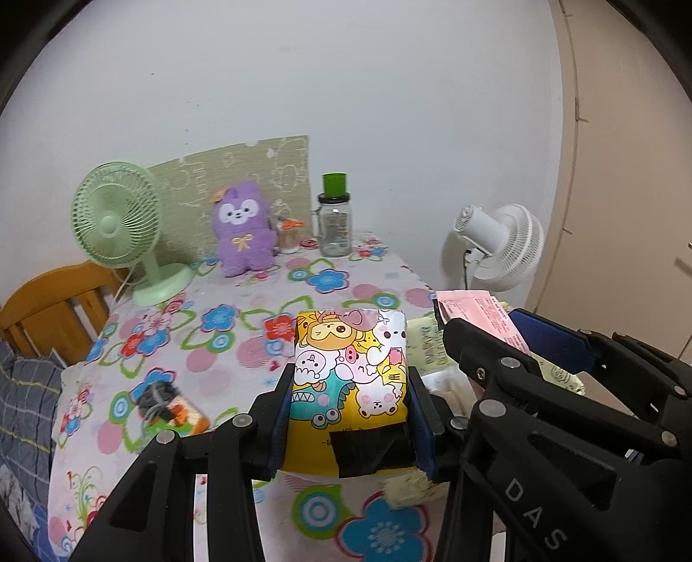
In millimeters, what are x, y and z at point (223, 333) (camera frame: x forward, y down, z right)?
(405, 53, -206)

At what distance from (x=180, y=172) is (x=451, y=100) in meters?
0.79

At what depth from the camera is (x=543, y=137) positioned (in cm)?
71.7

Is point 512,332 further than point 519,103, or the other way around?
point 519,103

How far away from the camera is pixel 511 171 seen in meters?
0.78

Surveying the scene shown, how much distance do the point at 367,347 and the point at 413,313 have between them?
0.34 metres

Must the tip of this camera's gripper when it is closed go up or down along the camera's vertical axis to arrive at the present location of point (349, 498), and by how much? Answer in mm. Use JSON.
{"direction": "down", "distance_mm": 154}

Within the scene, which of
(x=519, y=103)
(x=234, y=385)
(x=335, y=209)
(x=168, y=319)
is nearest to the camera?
(x=234, y=385)

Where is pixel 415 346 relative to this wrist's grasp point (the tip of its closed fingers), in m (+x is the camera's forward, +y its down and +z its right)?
(0.146, 0.013, 0.072)

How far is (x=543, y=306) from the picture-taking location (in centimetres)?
106.5

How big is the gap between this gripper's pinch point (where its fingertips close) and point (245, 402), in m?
0.23

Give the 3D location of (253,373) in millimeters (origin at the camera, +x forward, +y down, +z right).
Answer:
(339, 98, -129)

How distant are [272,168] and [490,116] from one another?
0.73 metres

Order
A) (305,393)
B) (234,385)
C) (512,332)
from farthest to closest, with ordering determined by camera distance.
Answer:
1. (234,385)
2. (512,332)
3. (305,393)

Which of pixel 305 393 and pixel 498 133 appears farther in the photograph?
pixel 498 133

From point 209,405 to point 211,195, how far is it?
0.52m

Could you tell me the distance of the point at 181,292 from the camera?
520 mm

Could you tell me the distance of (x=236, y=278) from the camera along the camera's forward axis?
21.92 inches

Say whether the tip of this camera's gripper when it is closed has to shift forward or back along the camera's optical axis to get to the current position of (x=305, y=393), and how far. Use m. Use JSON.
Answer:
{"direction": "back", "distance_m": 0.034}

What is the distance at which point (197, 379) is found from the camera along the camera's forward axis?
12.78 inches

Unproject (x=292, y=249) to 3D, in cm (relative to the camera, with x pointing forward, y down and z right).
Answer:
(64.7, -13.1, -14.1)

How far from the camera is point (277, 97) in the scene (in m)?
0.49

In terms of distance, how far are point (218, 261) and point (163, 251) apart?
0.18 m

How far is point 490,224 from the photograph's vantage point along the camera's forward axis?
67.0 cm

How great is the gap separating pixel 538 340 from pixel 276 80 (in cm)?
71.0

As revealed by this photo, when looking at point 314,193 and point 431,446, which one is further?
point 314,193

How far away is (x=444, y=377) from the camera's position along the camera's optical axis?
30.8 cm
